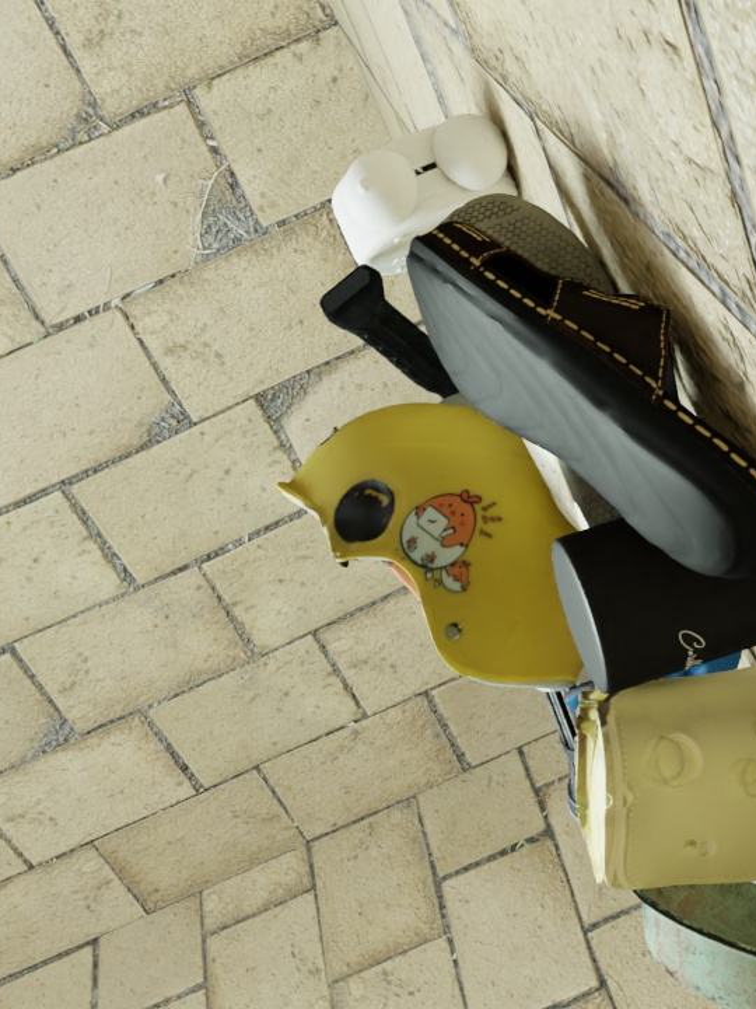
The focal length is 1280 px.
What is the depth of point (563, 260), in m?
0.684
